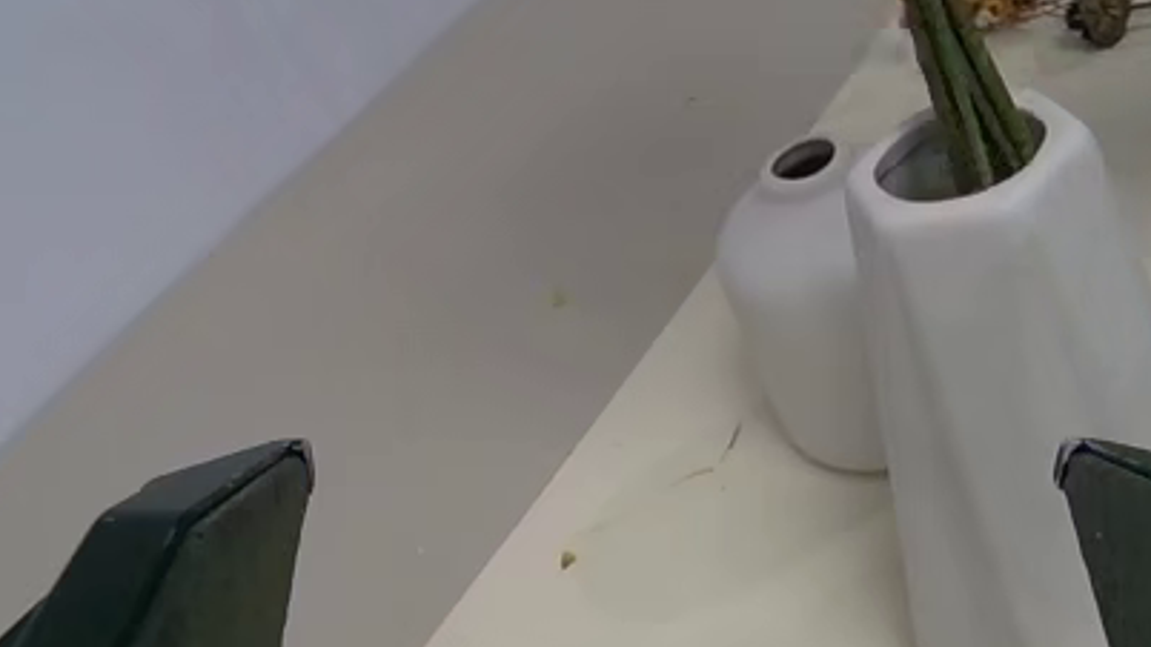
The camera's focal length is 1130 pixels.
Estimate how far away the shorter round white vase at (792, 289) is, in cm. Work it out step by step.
Real size ≈ 9.1 cm
Edges: (780, 150), (807, 458)
Size in pixels = √((807 − 780)² + (458 − 150)²) = 309 px
Distance = focal length × real size / size in pixels = 1130 × 9.1 / 309 = 33.3 cm
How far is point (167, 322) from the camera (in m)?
0.658
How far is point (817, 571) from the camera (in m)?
0.313
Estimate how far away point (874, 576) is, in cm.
30.3
